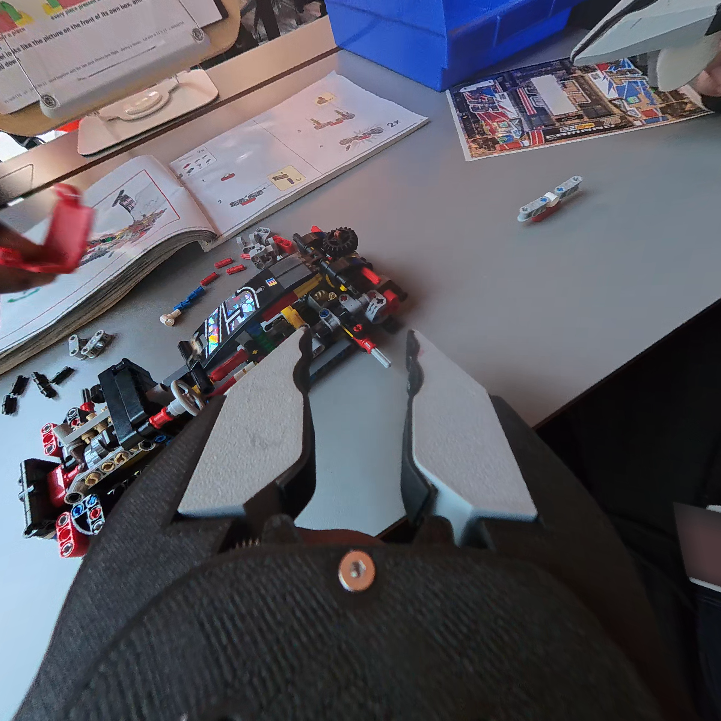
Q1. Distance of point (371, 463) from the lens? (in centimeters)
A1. around 16.9 cm

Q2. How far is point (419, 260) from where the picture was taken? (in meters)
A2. around 0.235 m

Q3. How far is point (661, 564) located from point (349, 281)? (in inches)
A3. around 11.2 in

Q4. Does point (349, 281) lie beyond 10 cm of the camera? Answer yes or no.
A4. yes

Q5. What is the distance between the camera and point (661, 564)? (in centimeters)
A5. around 20.7 cm

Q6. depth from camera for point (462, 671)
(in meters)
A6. around 0.040 m

